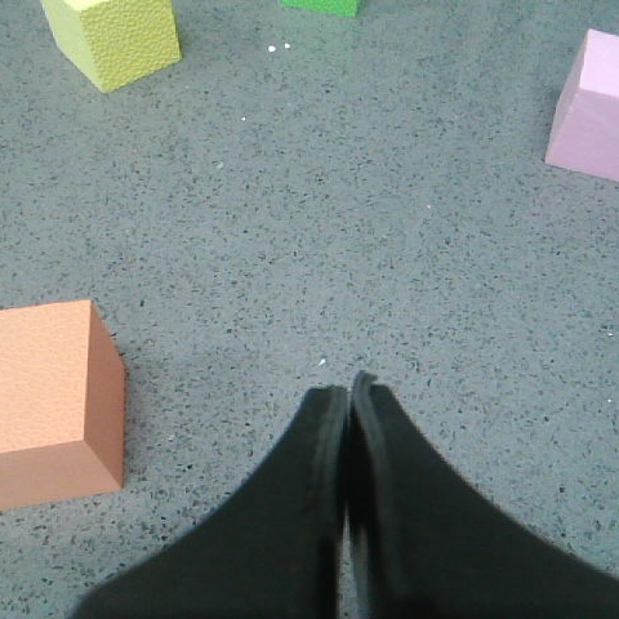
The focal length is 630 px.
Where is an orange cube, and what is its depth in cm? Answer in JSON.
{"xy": [30, 379], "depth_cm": 23.6}
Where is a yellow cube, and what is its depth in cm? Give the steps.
Position in the image: (119, 41)
Endpoints: (58, 45), (178, 45)
Size in the image = 178 − 58 = 120 px
True size ≈ 8.0 cm
Distance = focal length × true size ÷ size in the image = 630 × 8.0 ÷ 120 = 42.0 cm
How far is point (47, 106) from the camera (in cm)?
41.0
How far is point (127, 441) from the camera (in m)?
0.287
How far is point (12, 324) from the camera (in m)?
0.249
